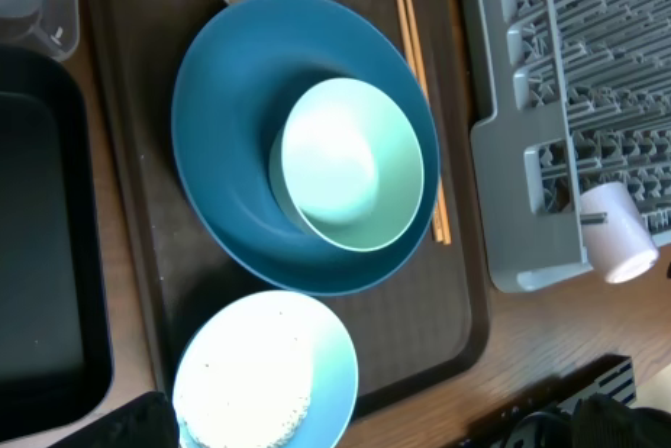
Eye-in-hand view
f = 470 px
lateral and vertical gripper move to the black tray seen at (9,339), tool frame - 19.3 cm to the left, 7.7 cm down
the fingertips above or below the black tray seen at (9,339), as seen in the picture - below
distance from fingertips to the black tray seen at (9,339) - 24.4 cm
